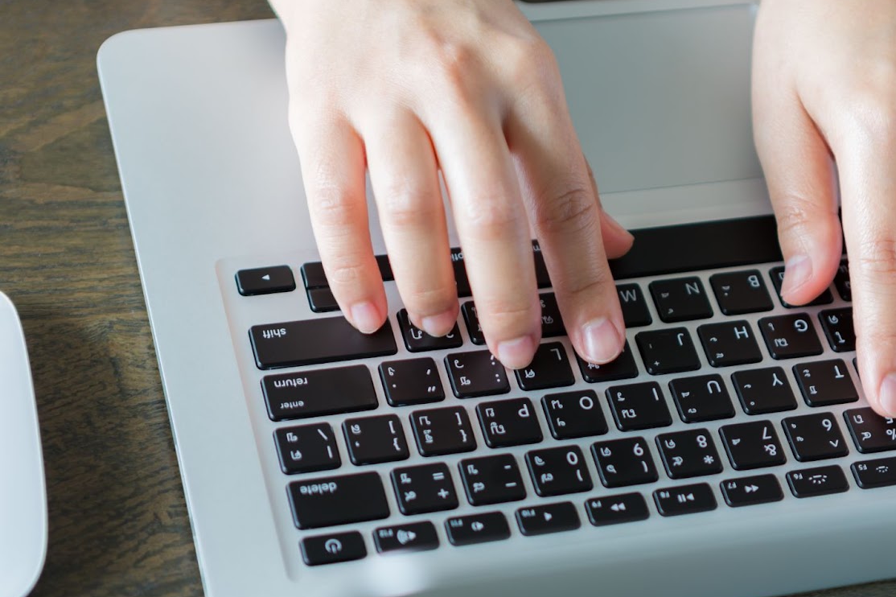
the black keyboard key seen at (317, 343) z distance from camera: 52.3 centimeters
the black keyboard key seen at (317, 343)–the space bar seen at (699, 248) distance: 12.4 centimeters
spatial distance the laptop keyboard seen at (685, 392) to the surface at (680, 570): 5.6 centimeters
